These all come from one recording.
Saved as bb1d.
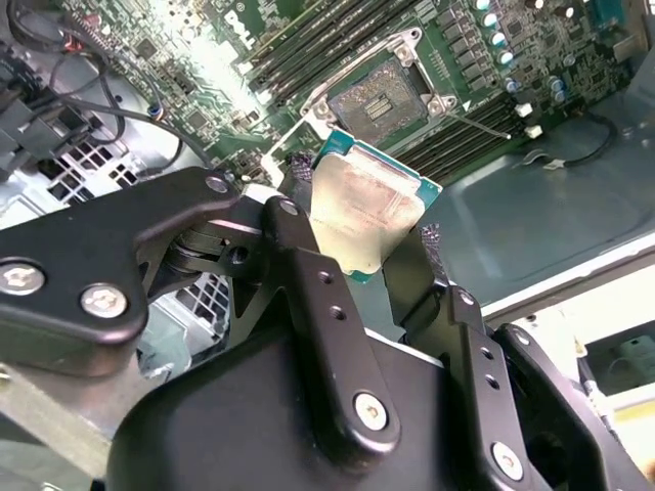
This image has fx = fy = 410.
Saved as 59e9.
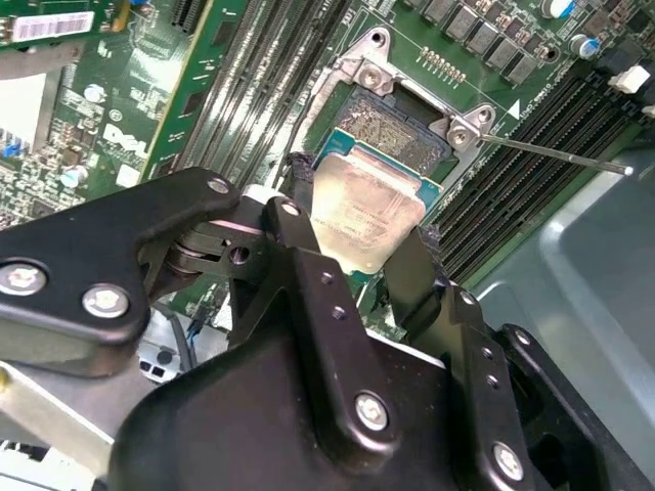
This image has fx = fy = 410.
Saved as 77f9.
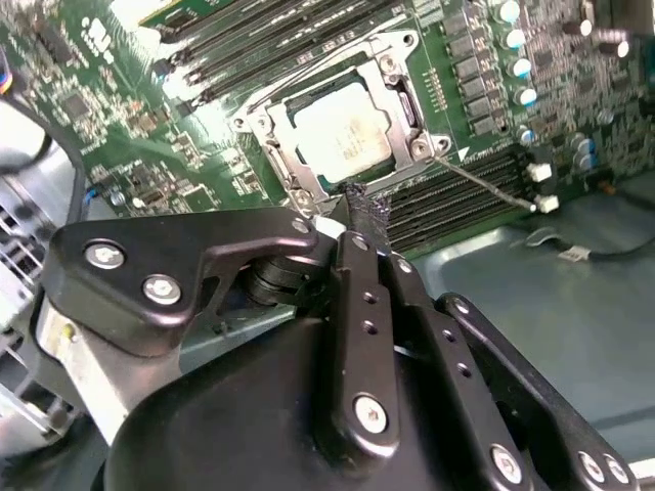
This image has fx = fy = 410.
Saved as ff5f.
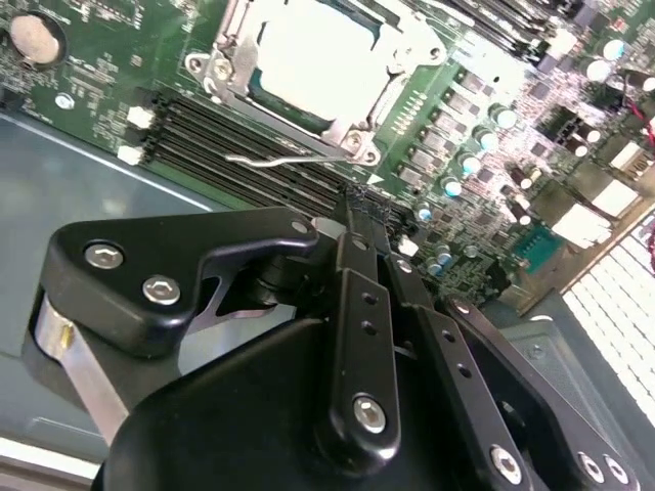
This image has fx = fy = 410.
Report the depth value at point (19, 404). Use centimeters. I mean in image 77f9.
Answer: 21.2
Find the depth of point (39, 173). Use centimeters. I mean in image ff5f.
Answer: 17.9
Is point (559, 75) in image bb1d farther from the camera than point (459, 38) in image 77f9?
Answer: Yes.
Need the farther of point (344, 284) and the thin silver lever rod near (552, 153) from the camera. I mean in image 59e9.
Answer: thin silver lever rod near (552, 153)
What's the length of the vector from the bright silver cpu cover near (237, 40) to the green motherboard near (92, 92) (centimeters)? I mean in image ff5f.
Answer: 7.8
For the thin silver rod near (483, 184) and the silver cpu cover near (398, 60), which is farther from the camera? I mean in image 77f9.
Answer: thin silver rod
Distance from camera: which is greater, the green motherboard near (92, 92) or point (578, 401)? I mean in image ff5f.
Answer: green motherboard near (92, 92)
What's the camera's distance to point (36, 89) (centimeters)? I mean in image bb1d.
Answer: 24.8
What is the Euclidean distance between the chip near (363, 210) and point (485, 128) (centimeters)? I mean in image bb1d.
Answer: 21.4
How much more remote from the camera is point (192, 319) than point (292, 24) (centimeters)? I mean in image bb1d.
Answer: 6.1
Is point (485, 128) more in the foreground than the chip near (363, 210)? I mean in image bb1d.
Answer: No.
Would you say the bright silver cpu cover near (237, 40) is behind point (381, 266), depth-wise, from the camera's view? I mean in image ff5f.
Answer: Yes.
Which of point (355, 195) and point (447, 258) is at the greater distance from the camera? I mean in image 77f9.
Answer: point (447, 258)
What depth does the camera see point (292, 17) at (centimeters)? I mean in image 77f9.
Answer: 18.6
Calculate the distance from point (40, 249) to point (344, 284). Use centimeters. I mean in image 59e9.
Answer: 5.5
